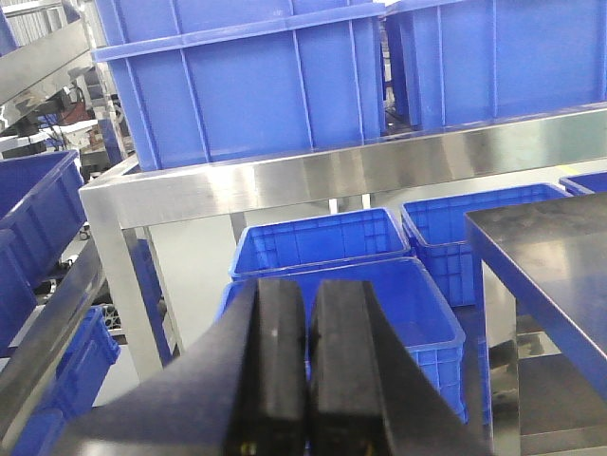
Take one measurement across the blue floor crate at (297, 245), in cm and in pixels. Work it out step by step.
True span ≈ 43.5 cm
Endpoints: (236, 255), (401, 230)
Span in pixels = sqrt((401 - 236)^2 + (255 - 230)^2) = 167 px
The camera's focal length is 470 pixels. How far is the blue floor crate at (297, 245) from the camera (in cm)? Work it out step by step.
Depth = focal length * true span / span in pixels = 470 * 43.5 / 167 = 122.4 cm
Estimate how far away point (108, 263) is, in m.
0.59
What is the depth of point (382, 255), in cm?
103.3
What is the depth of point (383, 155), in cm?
55.4
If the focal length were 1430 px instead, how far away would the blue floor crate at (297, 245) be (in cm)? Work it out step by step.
Depth = focal length * true span / span in pixels = 1430 * 43.5 / 167 = 372.5 cm
